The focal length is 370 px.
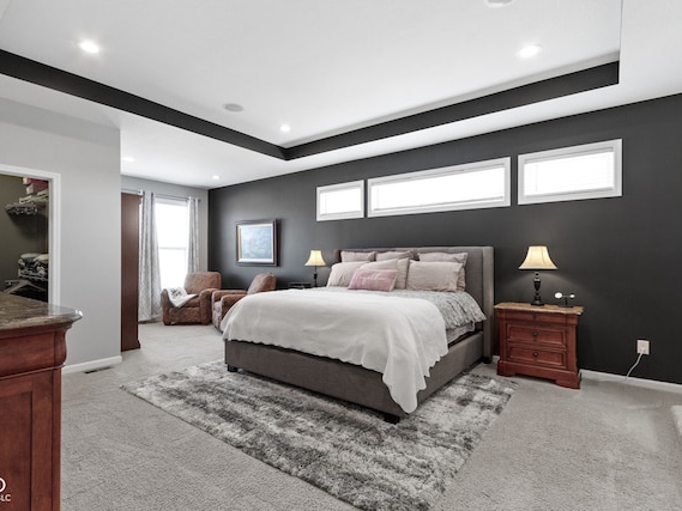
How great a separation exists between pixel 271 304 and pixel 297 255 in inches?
113

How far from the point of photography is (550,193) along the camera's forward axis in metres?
3.78

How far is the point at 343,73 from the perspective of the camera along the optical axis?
3.20 meters

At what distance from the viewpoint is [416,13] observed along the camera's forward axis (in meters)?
2.41

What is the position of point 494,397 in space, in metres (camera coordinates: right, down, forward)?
(1.23, 1.14, 2.99)

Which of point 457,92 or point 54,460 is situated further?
point 457,92

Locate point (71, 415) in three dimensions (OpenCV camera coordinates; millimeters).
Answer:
(-1906, 1135, 2623)

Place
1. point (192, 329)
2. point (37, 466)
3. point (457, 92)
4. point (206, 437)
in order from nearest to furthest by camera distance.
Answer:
point (37, 466)
point (206, 437)
point (457, 92)
point (192, 329)

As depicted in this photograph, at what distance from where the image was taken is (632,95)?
10.5 ft

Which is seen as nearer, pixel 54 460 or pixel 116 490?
pixel 54 460

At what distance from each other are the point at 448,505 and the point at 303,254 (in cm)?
456

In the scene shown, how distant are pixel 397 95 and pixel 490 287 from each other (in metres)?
2.22

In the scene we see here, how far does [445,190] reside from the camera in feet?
14.9

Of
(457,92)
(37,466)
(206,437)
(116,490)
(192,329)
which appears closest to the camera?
(37,466)

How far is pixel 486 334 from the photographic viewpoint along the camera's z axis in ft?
13.1

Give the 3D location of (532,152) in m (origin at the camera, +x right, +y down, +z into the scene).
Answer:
(1.99, -1.07, 3.88)

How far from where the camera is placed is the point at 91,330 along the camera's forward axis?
384 centimetres

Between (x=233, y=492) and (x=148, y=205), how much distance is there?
19.2ft

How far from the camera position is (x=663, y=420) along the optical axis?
2582mm

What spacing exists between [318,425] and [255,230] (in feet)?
15.4

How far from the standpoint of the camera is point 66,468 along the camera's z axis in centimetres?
200

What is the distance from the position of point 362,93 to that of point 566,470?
3.32m

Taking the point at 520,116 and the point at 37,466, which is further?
the point at 520,116
